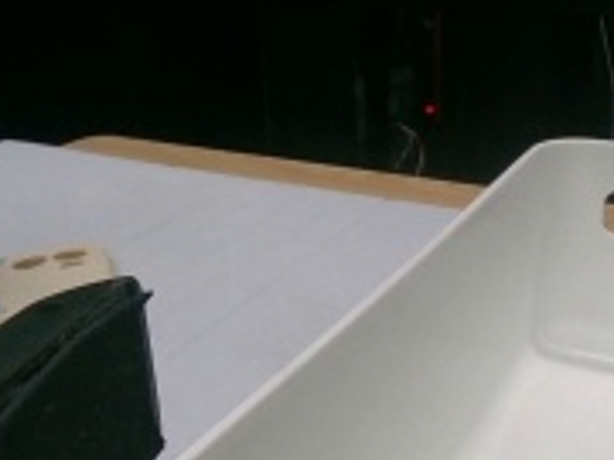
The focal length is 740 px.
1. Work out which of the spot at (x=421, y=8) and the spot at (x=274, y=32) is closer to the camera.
the spot at (x=421, y=8)
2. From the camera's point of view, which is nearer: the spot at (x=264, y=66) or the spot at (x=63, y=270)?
the spot at (x=63, y=270)
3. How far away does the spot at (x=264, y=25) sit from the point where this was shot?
roughly 1.57 m
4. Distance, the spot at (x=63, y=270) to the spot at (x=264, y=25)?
roughly 1.21 m
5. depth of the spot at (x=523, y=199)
roughly 0.29 m
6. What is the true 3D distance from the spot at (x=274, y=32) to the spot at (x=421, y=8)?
roughly 0.44 m
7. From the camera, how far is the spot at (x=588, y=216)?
roughly 0.31 m
